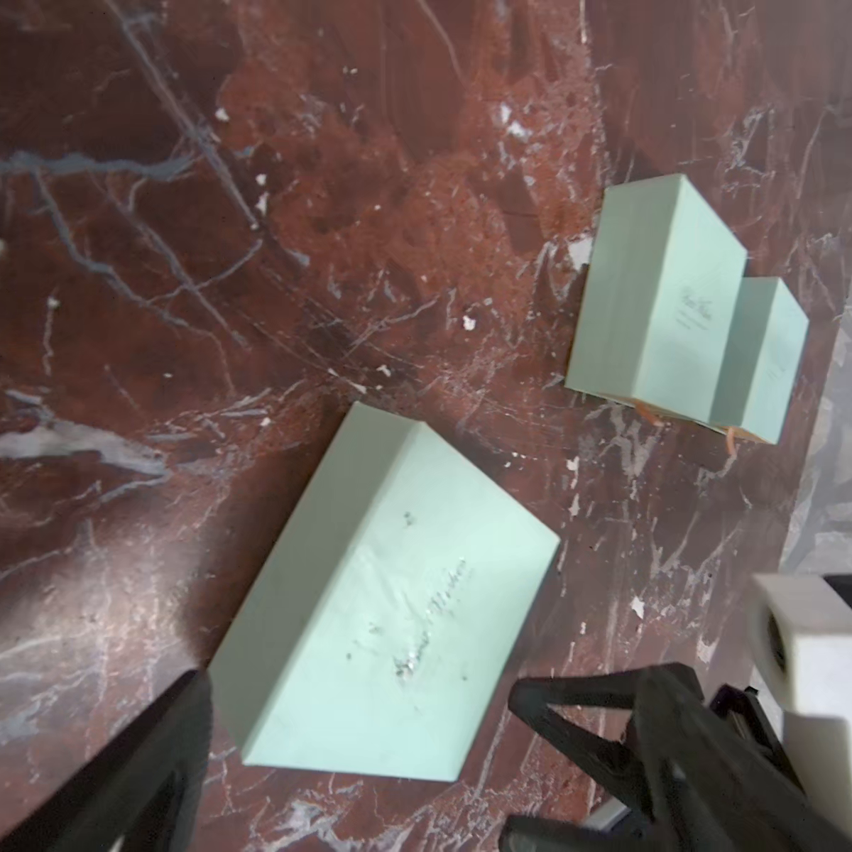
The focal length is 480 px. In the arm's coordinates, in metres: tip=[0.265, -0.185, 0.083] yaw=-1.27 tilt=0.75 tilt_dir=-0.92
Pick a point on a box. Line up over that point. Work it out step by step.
Box: pixel (375, 628)
Spot straight below the gripper: (313, 596)
Gap right in the picture ≈ 0.016 m
Gap up in the picture ≈ -0.015 m
Picture right, in the arm's axes = (cos(yaw), sin(yaw)) = (cos(-1.27), sin(-1.27)) = (0.296, -0.955)
Picture up, in the arm's axes = (-sin(yaw), cos(yaw)) = (0.955, 0.296)
Move = gap right × picture right + gap up × picture up = 0.016 × (0.296, -0.955) + (-0.015) × (0.955, 0.296) = (-0.010, -0.020) m
Goal = tip + move = (0.265, -0.185) + (-0.010, -0.020) = (0.255, -0.205) m
Length of the move = √((-0.010)² + (-0.020)²) = 0.022 m
Lined up already (within 0.02 m)? 0.022 ≥ 0.02, so no
